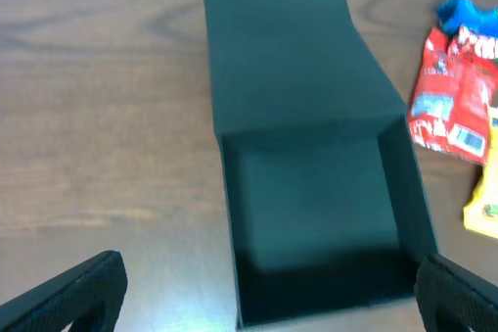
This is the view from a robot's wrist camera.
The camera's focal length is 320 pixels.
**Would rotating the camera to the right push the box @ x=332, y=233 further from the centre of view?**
no

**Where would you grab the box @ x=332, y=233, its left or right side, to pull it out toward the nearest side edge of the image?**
right

